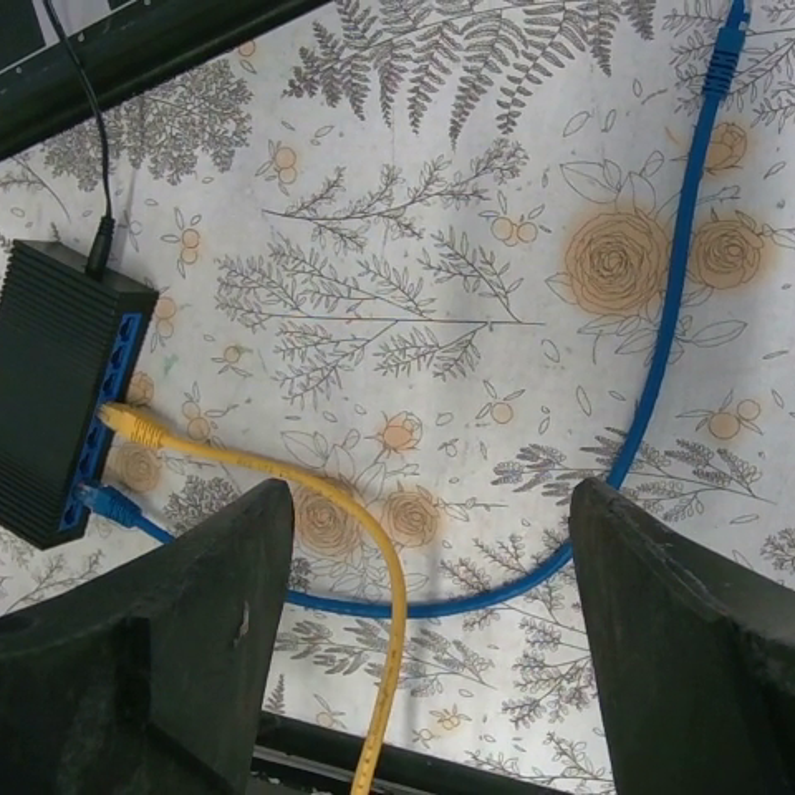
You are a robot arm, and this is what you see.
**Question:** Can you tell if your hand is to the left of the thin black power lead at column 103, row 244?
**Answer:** no

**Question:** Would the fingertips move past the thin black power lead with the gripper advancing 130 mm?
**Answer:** no

